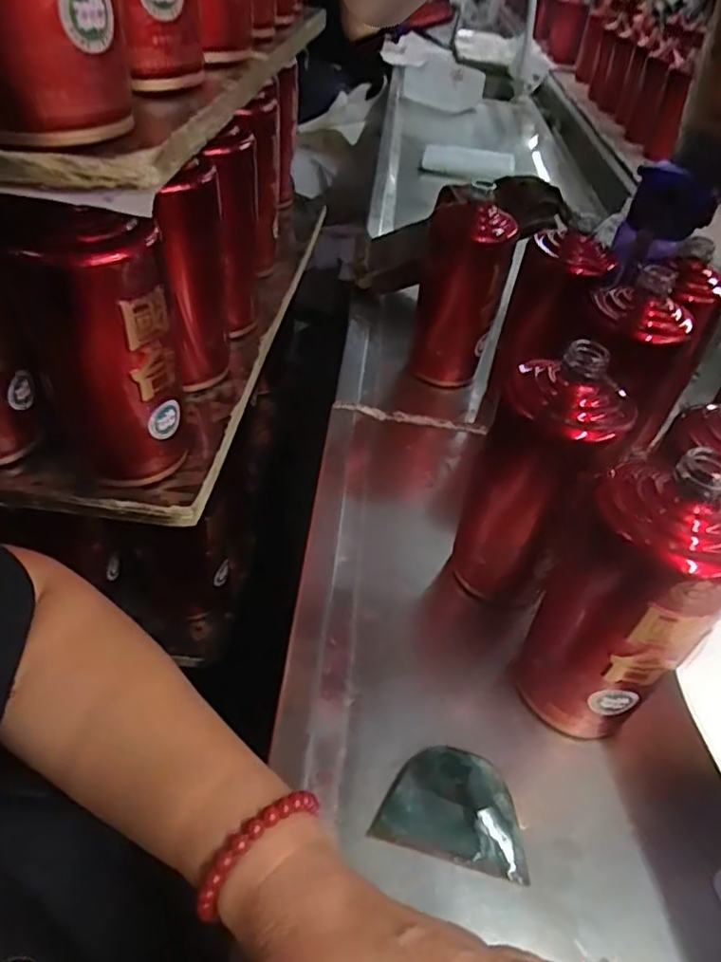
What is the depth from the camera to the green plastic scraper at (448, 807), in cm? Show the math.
Edges: (368, 828), (529, 879)
Actual span across the view ≈ 9.5 cm
Span in the image = √((529 - 368)² + (879 - 828)²) = 169 px
Focal length ≈ 630 px
Distance from the camera = focal length × actual span / span in the image = 630 × 9.5 / 169 = 35.4 cm
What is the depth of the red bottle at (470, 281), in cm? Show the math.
Edges: (480, 199), (445, 388)
Actual span across the view ≈ 20.1 cm
Span in the image = √((480 - 445)² + (388 - 199)²) = 192 px
Distance from the camera = focal length × actual span / span in the image = 630 × 20.1 / 192 = 66.0 cm
